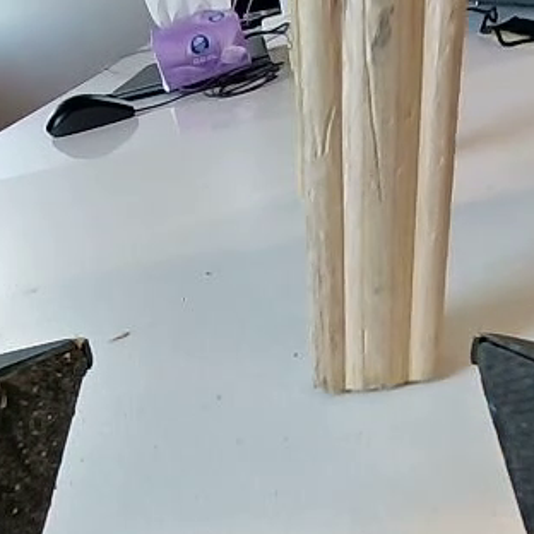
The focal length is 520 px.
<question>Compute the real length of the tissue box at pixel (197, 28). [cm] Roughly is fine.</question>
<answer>12</answer>
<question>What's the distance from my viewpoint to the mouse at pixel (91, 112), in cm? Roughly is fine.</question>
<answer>65</answer>
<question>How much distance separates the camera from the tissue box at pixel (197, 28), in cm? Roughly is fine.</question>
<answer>66</answer>
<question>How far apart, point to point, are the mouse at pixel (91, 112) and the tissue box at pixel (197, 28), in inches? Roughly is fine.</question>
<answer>7</answer>
